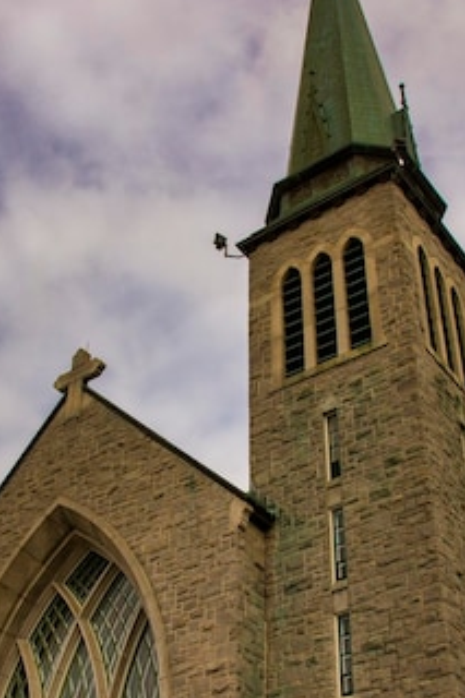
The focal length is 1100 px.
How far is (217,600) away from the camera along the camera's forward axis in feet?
62.0

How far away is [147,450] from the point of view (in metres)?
21.9

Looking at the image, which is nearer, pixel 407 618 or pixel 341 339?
pixel 407 618

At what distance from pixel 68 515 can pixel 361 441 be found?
21.4 feet

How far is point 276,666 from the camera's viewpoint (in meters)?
18.8

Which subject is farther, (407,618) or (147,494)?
(147,494)

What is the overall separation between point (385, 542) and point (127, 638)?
19.1 ft

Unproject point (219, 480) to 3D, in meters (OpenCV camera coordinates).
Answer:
(-0.24, 2.46, 20.33)

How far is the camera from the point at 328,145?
2709 cm

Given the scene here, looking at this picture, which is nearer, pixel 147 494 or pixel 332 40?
pixel 147 494

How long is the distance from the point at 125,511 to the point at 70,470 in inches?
91.3

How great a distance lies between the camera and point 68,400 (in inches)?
965

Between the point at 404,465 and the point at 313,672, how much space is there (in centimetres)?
400

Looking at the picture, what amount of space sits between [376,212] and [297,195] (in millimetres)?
3528

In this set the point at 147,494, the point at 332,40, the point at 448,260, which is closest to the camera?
the point at 147,494

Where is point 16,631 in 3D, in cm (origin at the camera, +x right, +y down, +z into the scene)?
(-471, 615, 2336)

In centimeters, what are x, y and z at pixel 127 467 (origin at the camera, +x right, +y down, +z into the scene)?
(-212, 240, 2202)

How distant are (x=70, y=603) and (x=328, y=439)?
6592 millimetres

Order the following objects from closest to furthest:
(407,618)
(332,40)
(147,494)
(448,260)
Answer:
(407,618) → (147,494) → (448,260) → (332,40)

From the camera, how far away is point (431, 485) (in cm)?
1891

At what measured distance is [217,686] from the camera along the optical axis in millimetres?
17906

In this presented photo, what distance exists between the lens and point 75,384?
24508mm

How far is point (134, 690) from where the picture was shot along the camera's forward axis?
20.6 meters
